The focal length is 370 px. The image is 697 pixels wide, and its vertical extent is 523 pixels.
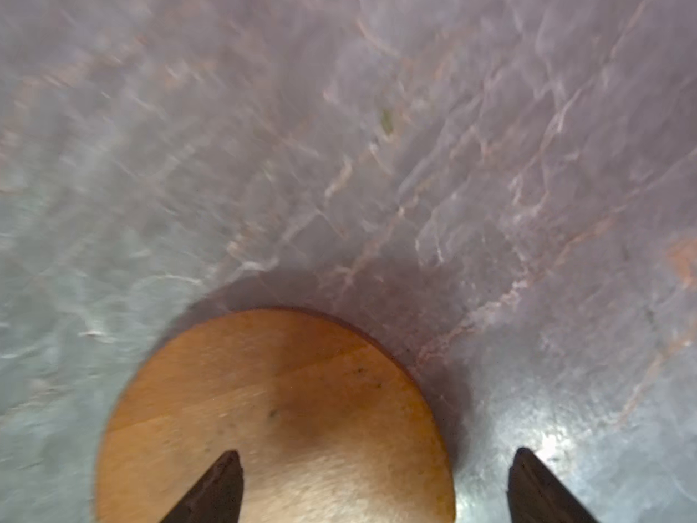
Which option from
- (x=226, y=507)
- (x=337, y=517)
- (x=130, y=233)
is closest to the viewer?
(x=226, y=507)

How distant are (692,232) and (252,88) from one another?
0.474ft

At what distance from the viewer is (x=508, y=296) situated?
114 millimetres

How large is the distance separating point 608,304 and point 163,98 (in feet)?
0.513

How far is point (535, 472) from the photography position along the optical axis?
80 mm

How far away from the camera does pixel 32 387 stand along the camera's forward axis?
136 mm

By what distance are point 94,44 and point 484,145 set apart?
0.444 ft

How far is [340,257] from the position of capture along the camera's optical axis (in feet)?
0.397

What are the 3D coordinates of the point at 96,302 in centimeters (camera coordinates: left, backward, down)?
(8.5, -13.3, 1.3)

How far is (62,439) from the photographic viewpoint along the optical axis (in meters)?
0.134

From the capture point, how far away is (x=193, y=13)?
128 millimetres

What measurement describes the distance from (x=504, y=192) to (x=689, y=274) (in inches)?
2.37

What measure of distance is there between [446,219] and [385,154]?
28mm

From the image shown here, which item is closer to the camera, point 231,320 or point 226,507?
point 226,507

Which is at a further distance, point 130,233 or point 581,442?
point 130,233

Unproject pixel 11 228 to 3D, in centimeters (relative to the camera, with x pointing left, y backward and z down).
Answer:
(11.6, -13.7, -1.1)

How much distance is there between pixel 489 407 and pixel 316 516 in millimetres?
60

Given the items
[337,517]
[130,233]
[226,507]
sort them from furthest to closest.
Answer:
[130,233], [337,517], [226,507]

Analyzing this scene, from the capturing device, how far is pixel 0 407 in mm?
137

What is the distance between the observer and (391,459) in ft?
0.348

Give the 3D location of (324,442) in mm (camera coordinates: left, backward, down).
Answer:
(7, -109, 49)

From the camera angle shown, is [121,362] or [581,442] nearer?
[581,442]

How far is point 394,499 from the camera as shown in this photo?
106 millimetres
